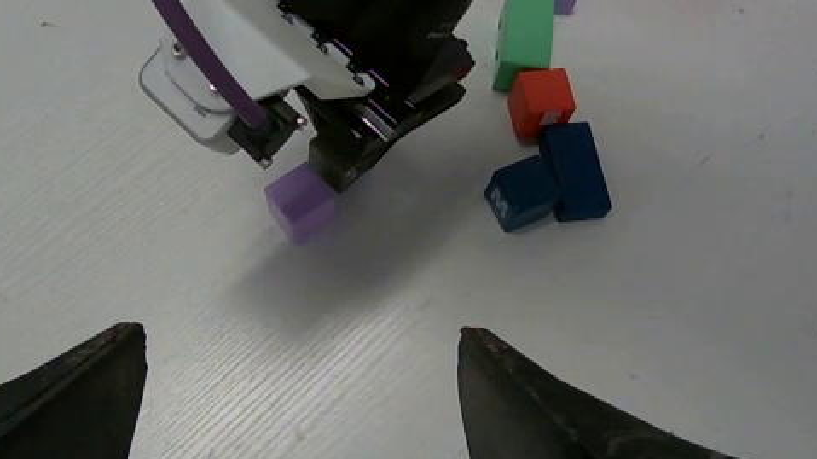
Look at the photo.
If the light purple cube @ column 302, row 200 were packed so it is in the same image column as the blue cube @ column 522, row 191, would that mean pushing it left?
no

Suppose someone at the camera is told the blue cube @ column 522, row 191 is rightward of the light purple cube @ column 302, row 200. Were they told the truth?
yes

